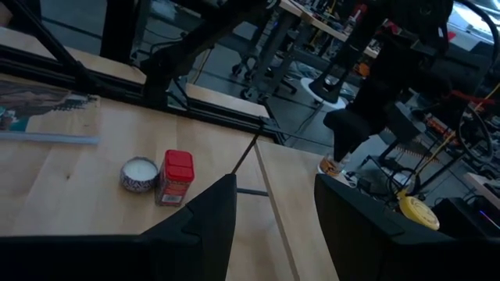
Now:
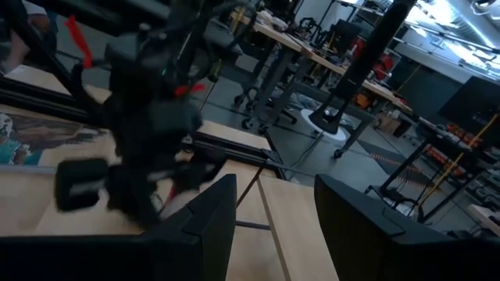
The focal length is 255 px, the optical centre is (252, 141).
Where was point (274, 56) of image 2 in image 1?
[273, 23]
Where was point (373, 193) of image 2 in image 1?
[372, 162]
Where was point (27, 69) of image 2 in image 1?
[7, 31]
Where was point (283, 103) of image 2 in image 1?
[283, 72]
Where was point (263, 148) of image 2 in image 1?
[261, 116]
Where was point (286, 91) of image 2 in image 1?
[285, 60]
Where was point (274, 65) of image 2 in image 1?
[274, 31]
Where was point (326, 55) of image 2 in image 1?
[328, 20]
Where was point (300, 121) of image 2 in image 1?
[300, 91]
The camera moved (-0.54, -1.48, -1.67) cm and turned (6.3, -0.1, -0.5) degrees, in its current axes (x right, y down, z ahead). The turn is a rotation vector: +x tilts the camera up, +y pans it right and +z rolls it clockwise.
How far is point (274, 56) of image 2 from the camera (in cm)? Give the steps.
Same point in image 1: (273, 23)
Lens distortion: small
Corrected for the turn = (273, 23) rotated by (-6.3, 0.1, 0.5) degrees = (273, 56)
Disparity in x = 273 - 274 = -1 px, too small to triangulate
Depth by eye ≈ 294.6 cm
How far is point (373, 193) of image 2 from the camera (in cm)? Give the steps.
Same point in image 1: (372, 162)
Lens distortion: small
Corrected for the turn = (372, 162) rotated by (-6.3, 0.1, 0.5) degrees = (374, 192)
Disparity in x = 374 - 373 = 1 px, too small to triangulate
Depth by eye ≈ 278.3 cm
